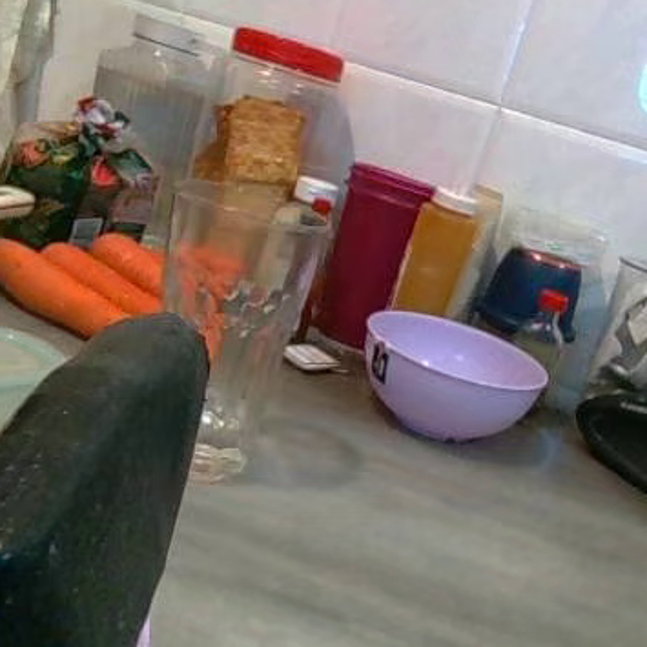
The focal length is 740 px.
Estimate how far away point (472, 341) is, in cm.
60.5
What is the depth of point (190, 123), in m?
0.724
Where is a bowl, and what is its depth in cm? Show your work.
Pixel: (454, 381)
Edges: (365, 353), (529, 408)
Size in the image = √((529 - 365)² + (408 - 353)²) = 173 px
Real size ≈ 12.1 cm
Depth = focal length · real size / size in the image = 740 · 12.1 / 173 = 51.8 cm
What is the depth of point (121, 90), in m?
0.729
